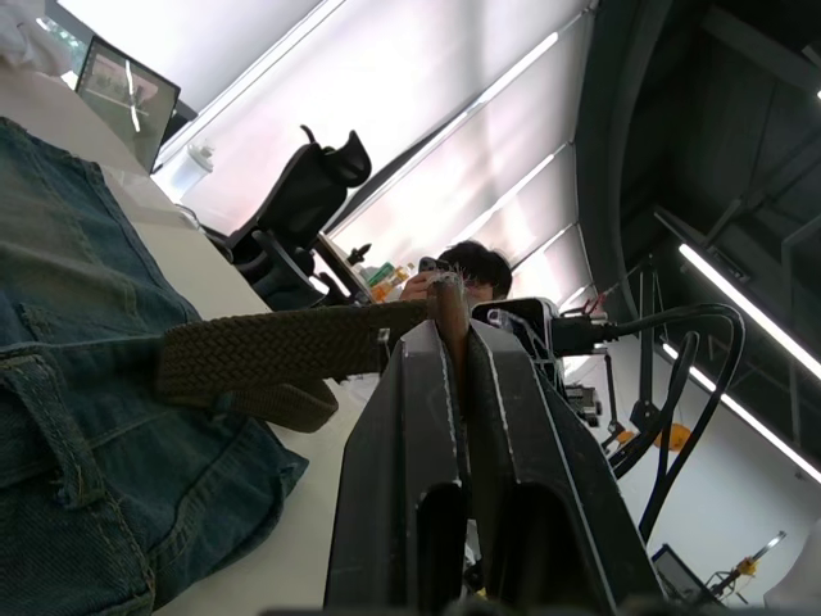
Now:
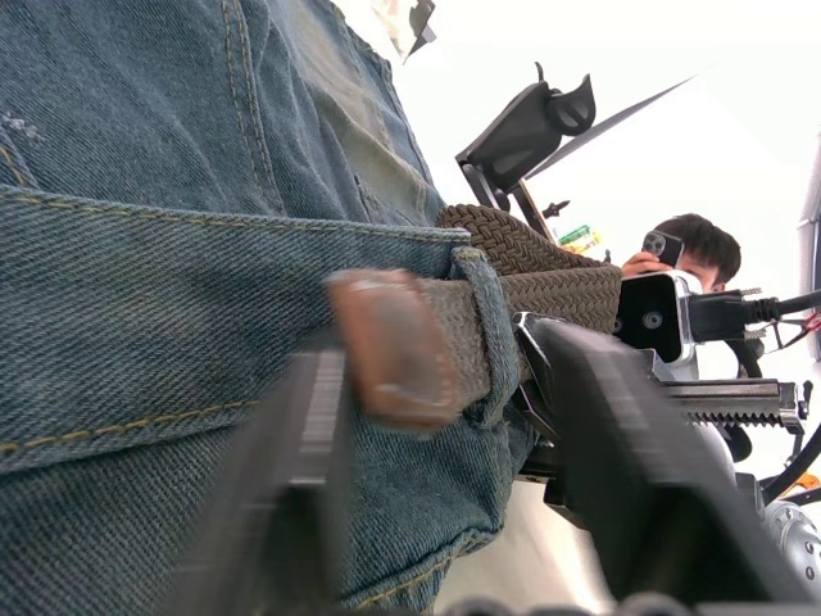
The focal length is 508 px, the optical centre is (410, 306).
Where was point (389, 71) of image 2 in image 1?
[98, 173]
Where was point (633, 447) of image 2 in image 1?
on the gripper
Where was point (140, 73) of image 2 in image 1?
out of view
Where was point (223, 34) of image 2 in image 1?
out of view
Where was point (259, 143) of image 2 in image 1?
out of view
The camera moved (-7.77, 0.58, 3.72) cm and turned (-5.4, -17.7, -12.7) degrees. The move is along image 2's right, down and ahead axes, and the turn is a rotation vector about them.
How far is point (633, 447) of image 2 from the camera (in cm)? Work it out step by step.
Match in image 1: it moves with the camera, so can't triangulate
Estimated depth ≈ 6.4 cm
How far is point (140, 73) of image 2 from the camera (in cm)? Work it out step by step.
Match in image 1: out of view, so can't triangulate
Estimated depth ≈ 13.3 cm
